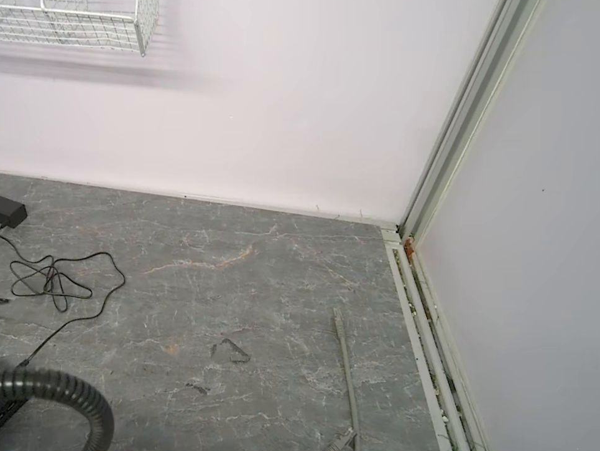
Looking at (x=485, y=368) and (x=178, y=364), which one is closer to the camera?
(x=178, y=364)

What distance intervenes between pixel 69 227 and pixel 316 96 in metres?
0.43

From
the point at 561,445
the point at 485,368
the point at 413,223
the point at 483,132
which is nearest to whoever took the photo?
the point at 561,445

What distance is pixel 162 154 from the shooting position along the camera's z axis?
0.71 m

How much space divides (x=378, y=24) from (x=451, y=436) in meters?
0.50

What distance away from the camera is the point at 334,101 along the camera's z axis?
69.4cm

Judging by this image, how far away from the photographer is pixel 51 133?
67.2cm

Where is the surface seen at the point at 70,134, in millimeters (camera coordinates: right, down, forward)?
(-403, -154, 678)

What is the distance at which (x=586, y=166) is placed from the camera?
50.5 cm

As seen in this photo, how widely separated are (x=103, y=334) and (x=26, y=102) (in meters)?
0.43

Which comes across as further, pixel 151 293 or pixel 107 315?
pixel 151 293

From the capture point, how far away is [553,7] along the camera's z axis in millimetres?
586

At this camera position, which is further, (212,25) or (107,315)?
(212,25)

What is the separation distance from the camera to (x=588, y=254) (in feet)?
1.59

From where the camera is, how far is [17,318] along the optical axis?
1.529ft

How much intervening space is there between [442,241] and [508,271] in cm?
15.9

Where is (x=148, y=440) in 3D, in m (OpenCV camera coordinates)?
(-0.156, 0.212, 0.406)

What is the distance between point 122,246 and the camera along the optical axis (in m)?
0.61

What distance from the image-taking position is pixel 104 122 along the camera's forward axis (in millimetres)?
672

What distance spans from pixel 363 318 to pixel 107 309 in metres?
0.35

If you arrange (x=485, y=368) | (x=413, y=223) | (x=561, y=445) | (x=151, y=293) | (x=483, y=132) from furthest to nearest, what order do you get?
1. (x=413, y=223)
2. (x=483, y=132)
3. (x=485, y=368)
4. (x=151, y=293)
5. (x=561, y=445)

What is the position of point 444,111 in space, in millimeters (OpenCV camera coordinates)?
(205, -159, 721)

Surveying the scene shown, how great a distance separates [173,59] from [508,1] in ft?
1.45
